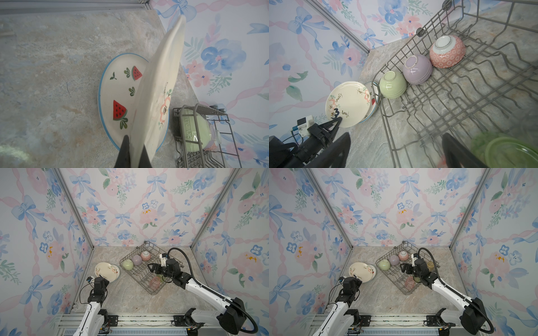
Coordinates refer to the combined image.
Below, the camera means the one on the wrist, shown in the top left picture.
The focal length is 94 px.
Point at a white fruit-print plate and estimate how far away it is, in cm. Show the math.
Position in the image: (119, 89)
Edge pixels: (108, 136), (128, 53)
Apparent span = sqrt((128 - 108)**2 + (136 - 53)**2) = 85 px
Real span ~ 15.8 cm
Distance from the camera = focal length * real span / apparent span = 94 * 15.8 / 85 = 17.5 cm
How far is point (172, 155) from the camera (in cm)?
28.1
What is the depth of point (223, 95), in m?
0.48
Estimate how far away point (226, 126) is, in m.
0.54
